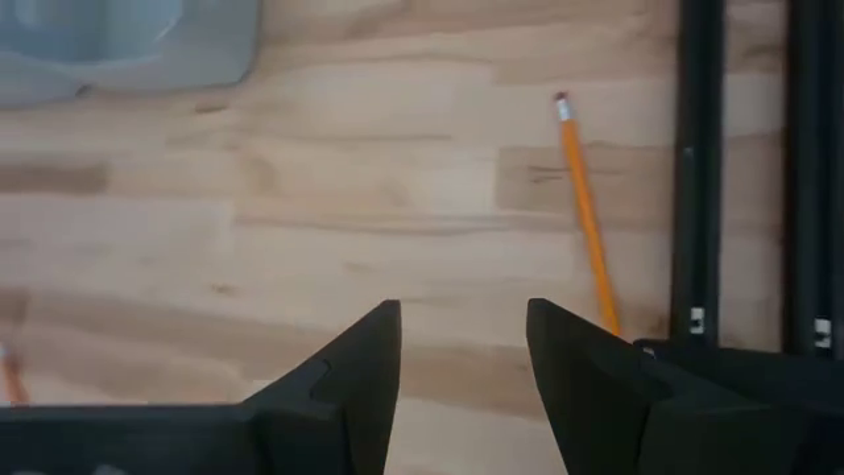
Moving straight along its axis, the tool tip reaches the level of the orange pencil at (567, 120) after 188mm.
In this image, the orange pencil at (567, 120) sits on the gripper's right.
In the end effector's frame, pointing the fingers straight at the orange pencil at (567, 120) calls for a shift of 81mm right and 31mm up.
